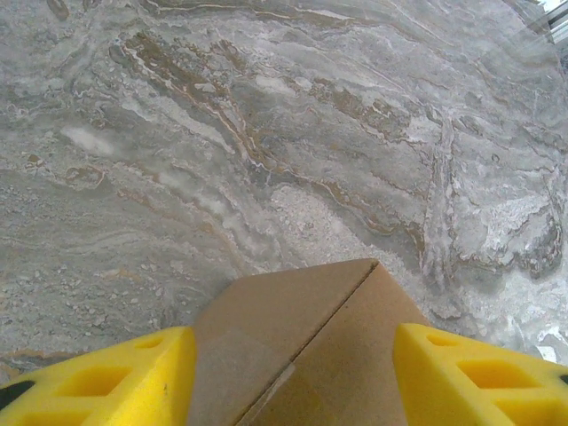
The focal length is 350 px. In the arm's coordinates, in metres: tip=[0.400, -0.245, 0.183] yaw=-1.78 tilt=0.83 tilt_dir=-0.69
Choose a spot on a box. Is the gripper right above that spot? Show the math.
Box: pixel (332, 363)
Where the gripper would land: (185, 322)
Error right in the image ≈ 0.021 m
Error up in the image ≈ -0.009 m
Image right, in the arm's axes = (cos(yaw), sin(yaw)) = (cos(-1.78), sin(-1.78)) = (-0.208, -0.978)
Image up, in the arm's axes = (-sin(yaw), cos(yaw)) = (0.978, -0.208)
Move = error right × image right + error up × image up = 0.021 × (-0.208, -0.978) + (-0.009) × (0.978, -0.208) = (-0.013, -0.019) m
Target = tip + move = (0.400, -0.245) + (-0.013, -0.019) = (0.387, -0.264) m
Distance to move = √((-0.013)² + (-0.019)²) = 0.023 m
Lined up (within 0.02 m)? 0.023 ≥ 0.02, so no
